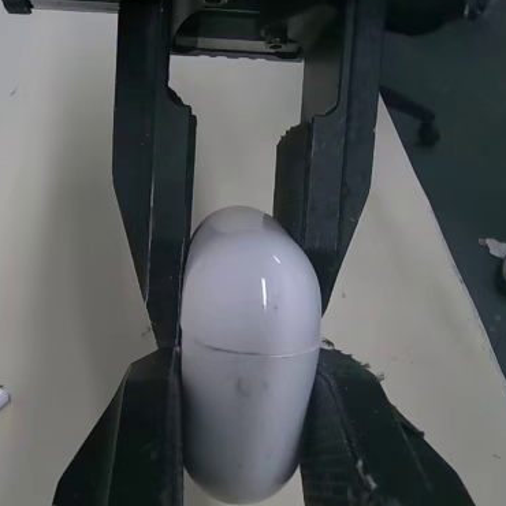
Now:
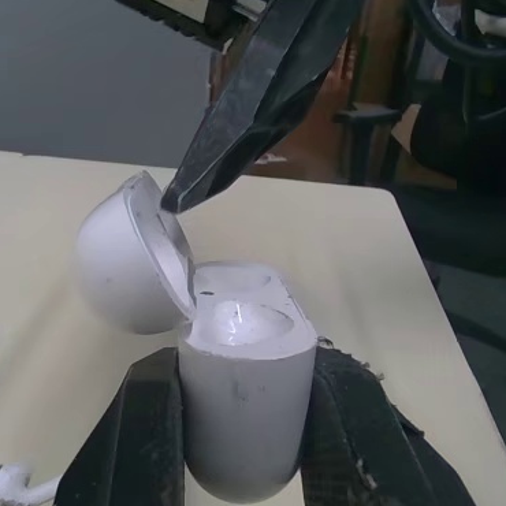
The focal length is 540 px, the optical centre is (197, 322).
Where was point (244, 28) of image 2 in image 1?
moved
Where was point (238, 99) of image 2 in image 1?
moved
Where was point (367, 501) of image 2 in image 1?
on the gripper
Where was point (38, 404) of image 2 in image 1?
out of view
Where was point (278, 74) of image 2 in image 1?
moved
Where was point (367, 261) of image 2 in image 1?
hidden
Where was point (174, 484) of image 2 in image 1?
on the gripper
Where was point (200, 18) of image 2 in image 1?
moved
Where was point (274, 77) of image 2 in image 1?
moved
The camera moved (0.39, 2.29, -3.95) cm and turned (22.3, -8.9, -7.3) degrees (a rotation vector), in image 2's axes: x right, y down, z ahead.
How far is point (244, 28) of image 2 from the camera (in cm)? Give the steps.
In image 1: it moved, so can't triangulate
Estimated depth ~ 12.0 cm
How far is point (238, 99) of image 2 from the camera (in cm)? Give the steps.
In image 1: it moved, so can't triangulate
Estimated depth ~ 9.7 cm
